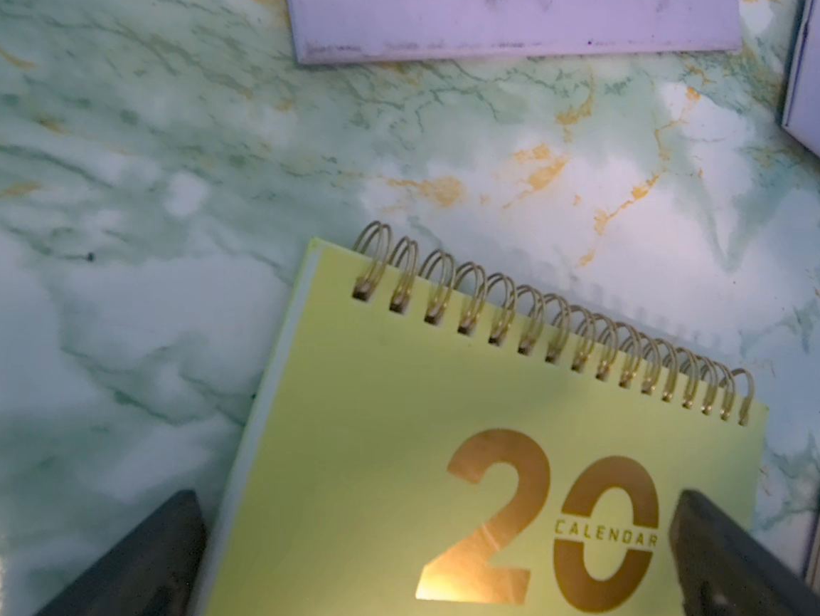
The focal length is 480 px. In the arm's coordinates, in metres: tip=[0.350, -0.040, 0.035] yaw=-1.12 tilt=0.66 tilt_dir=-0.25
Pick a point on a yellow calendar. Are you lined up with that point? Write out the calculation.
Yellow calendar: pixel (478, 436)
Going straight down, the gripper lands at: (397, 483)
Error right in the picture ≈ 0.023 m
Error up in the picture ≈ 0.006 m
Picture right, in the arm's axes = (cos(yaw), sin(yaw)) = (cos(-1.12), sin(-1.12)) = (0.436, -0.900)
Picture up, in the arm's axes = (-sin(yaw), cos(yaw)) = (0.900, 0.436)
Move = error right × picture right + error up × picture up = 0.023 × (0.436, -0.900) + 0.006 × (0.900, 0.436) = (0.015, -0.018) m
New position = tip + move = (0.350, -0.040) + (0.015, -0.018) = (0.365, -0.058) m
Distance to move = √(0.015² + (-0.018)²) = 0.023 m
Lined up (within 0.02 m)? 0.023 ≥ 0.02, so no
